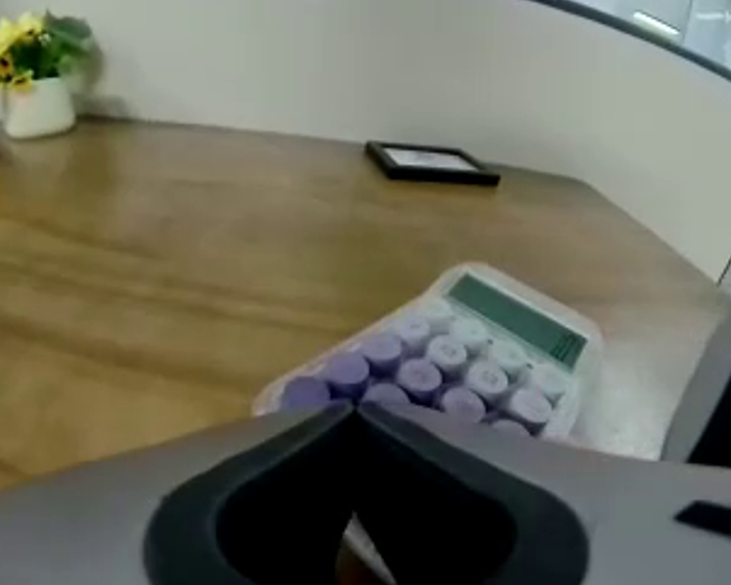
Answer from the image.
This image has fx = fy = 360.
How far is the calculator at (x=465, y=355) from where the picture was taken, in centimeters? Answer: 15.4 centimeters
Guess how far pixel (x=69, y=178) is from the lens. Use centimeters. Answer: 29.3 centimeters
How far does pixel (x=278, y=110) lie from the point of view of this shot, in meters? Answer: 0.496 meters
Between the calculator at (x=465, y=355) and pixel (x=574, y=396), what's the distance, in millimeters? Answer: 51 millimeters
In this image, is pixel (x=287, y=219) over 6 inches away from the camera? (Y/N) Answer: Y
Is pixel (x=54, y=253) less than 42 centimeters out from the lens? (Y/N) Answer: Y
